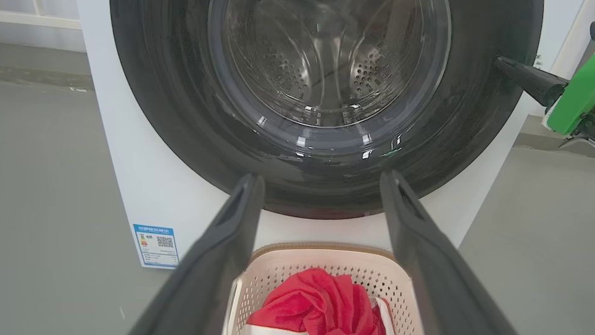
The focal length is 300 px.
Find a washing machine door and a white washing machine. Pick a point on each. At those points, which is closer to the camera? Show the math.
Washing machine door: pixel (166, 66), depth ≈ 35.5 cm
White washing machine: pixel (141, 172), depth ≈ 45.9 cm
Depths: 35.5 < 45.9
Closer: washing machine door
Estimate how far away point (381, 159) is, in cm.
44.6
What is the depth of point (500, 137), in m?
0.450
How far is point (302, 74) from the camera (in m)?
0.437
